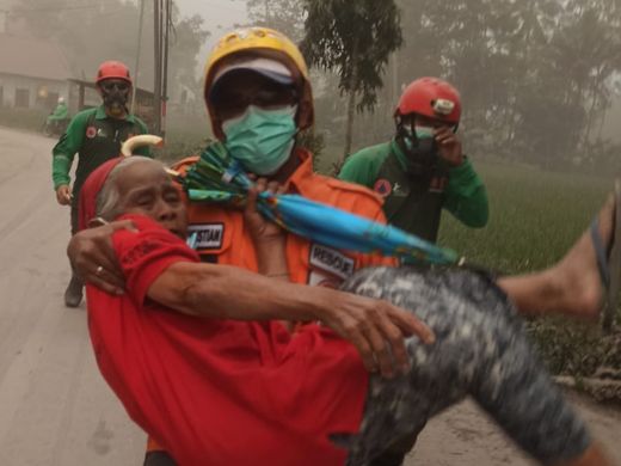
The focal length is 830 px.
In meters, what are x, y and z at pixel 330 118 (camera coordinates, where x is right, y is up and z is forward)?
(1.01, 5.88, 42.95)

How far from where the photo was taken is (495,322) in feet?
4.57

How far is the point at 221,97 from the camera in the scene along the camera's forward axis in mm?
2070

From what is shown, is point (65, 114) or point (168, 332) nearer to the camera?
point (168, 332)

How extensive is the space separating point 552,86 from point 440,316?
182 feet

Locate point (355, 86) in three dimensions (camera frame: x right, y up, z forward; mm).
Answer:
(562, 1837, 10458)

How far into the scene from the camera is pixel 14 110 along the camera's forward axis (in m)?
44.4

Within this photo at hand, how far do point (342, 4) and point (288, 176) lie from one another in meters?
7.95

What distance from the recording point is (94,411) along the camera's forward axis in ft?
14.1

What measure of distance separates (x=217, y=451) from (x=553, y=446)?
0.58 m

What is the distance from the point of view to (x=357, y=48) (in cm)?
1011

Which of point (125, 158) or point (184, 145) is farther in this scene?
point (184, 145)

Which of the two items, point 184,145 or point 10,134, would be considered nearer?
point 184,145

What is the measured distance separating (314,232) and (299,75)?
1.41ft

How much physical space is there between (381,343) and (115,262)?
1.74 feet

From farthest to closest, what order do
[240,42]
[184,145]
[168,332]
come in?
[184,145] → [240,42] → [168,332]

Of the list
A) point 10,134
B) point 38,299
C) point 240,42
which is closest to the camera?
point 240,42

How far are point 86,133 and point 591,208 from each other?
12566mm

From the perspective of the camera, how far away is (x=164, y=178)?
1900 mm

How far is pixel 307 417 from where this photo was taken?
4.67ft

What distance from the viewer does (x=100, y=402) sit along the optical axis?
443 cm

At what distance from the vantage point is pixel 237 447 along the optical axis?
143 cm

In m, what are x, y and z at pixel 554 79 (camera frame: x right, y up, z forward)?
(15.90, 9.99, 54.36)
